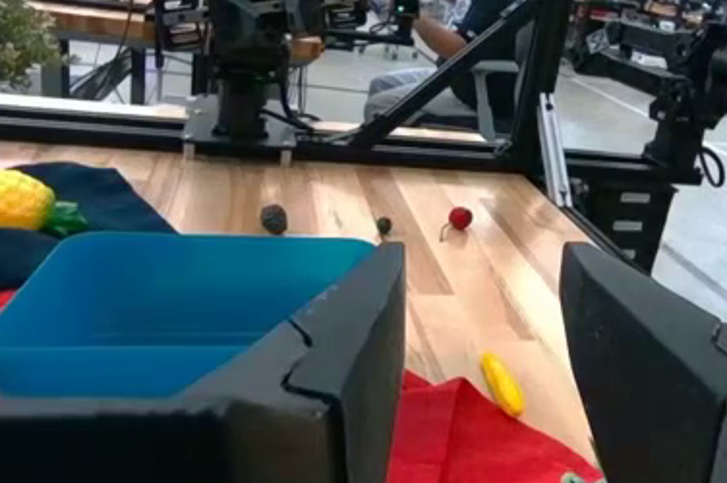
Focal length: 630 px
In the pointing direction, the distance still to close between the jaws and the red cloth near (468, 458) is 162 millimetres.
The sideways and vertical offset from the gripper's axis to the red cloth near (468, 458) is 6 millimetres to the right and 204 millimetres down.
